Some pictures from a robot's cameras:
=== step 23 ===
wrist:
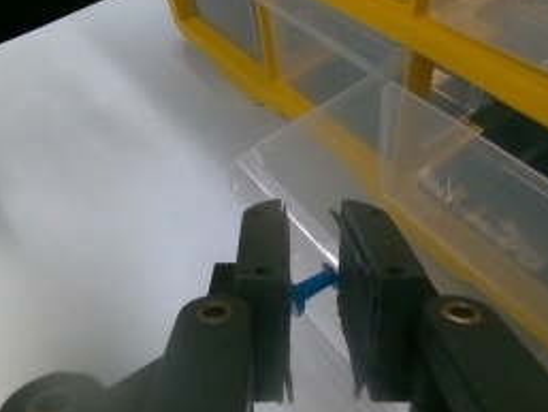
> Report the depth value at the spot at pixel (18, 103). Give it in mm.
383 millimetres
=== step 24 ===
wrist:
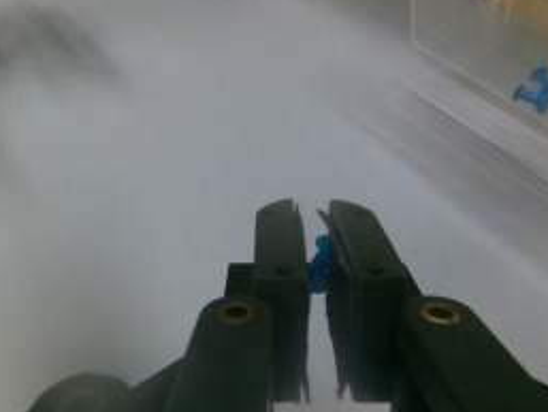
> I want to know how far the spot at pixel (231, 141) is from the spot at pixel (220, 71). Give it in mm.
61 millimetres
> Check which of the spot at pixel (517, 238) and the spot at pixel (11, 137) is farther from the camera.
the spot at pixel (11, 137)
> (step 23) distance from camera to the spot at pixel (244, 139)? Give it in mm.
322 millimetres
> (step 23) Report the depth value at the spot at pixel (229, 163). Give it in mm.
309 millimetres
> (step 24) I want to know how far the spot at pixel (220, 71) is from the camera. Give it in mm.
280 millimetres
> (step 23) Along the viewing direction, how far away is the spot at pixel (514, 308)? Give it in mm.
205 millimetres
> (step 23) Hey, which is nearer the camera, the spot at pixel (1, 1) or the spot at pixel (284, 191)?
the spot at pixel (284, 191)
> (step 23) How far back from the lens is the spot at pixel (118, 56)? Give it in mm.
405 millimetres
